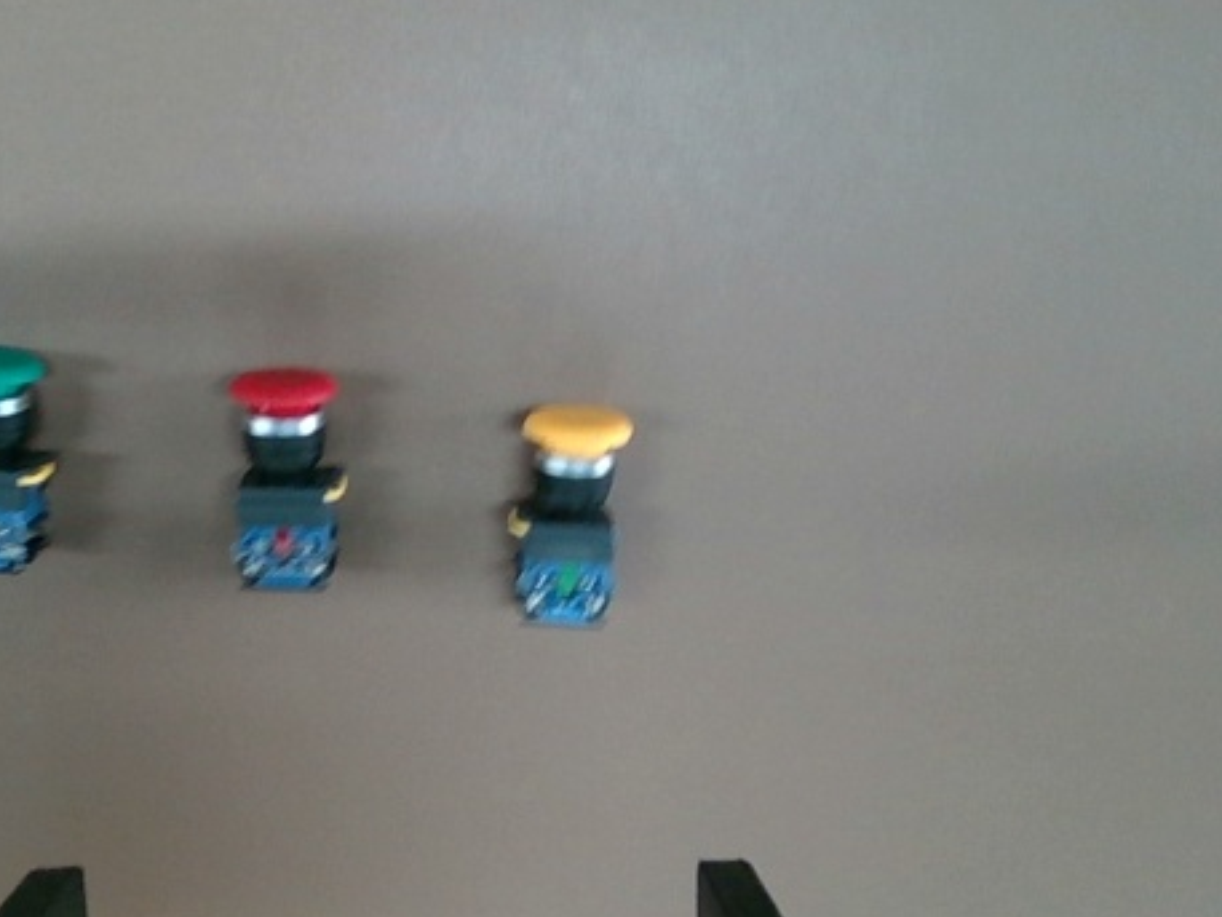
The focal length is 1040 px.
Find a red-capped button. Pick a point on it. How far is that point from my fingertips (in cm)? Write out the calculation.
Where the fingertips would meet: pixel (392, 880), depth ~ 16.4 cm
Red-capped button: pixel (279, 391), depth ~ 37.2 cm
Ahead = object depth - fingertip depth = 37.2 - 16.4 = 20.8 cm
Right of the fingertips ~ -5.4 cm
Down from the fingertips ~ -10.0 cm
Total distance = sqrt(ahead**2 + right**2 + down**2) = sqrt(20.8**2 + (-5.4)**2 + (-10.0)**2) = 23.7 cm
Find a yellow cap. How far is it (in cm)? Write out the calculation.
Location: (570, 431)
Edge pixels: (522, 431), (632, 431)
Size in the image = 632 - 522 = 110 px
Actual size ~ 4.1 cm
Distance = focal length * actual size / size in the image = 1040 * 4.1 / 110 = 38.8 cm
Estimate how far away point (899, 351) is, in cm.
39.5
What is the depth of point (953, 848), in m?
0.463
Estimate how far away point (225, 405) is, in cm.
39.6
